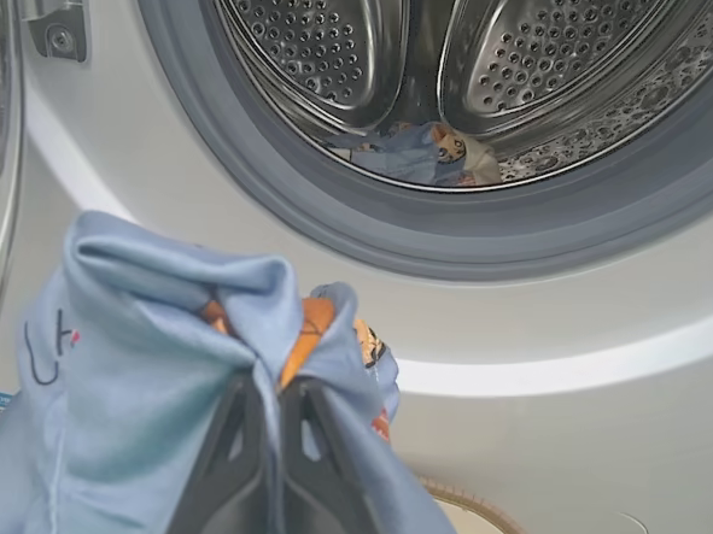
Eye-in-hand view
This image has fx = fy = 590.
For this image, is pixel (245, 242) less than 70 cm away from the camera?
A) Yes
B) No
A)
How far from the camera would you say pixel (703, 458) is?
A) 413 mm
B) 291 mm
A)
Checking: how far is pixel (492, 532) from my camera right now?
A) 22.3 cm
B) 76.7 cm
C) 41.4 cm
C)
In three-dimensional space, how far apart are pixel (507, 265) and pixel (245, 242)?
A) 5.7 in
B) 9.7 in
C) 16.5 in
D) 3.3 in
A)
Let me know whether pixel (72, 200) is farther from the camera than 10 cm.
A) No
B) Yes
B)
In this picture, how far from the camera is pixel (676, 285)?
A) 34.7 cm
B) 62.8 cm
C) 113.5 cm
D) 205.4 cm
A)
